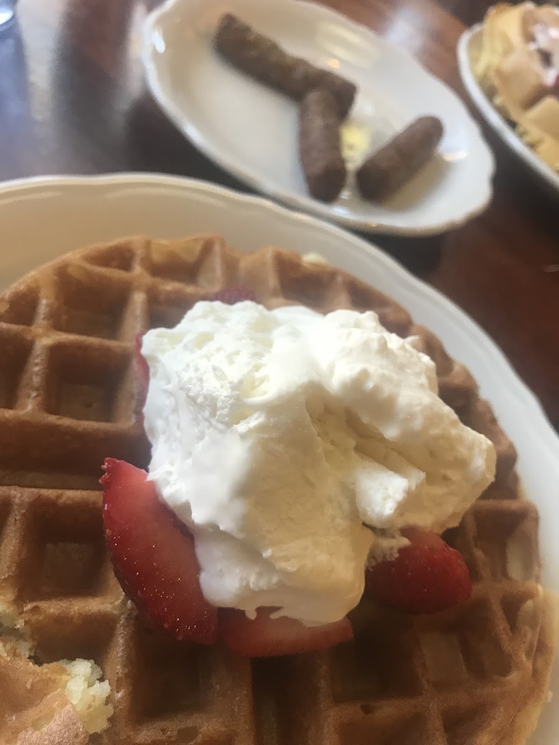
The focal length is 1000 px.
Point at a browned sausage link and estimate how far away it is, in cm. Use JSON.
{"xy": [276, 63], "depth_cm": 44.7}
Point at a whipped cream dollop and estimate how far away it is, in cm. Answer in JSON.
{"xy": [299, 451], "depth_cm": 22.9}
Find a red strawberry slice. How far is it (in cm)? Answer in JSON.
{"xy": [154, 555], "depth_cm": 22.7}
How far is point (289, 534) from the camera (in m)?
0.224
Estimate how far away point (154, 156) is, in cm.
38.9
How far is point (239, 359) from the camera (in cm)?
24.0
